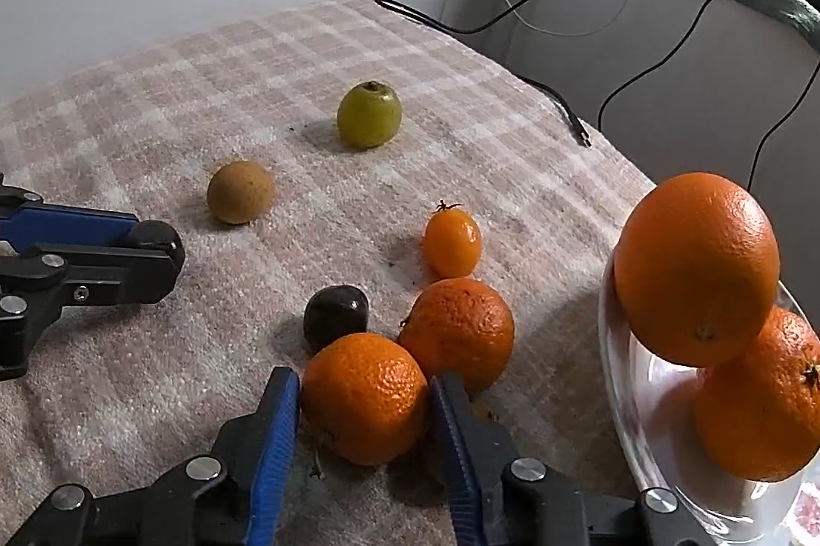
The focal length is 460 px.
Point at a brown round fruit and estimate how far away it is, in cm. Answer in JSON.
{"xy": [240, 192], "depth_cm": 17.7}
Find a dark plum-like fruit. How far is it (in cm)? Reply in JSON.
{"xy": [335, 317], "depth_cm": 14.7}
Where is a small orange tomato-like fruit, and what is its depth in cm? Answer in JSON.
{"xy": [451, 243], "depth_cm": 17.7}
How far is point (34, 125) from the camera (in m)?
0.206
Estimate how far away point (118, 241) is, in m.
0.160
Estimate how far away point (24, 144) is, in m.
0.195
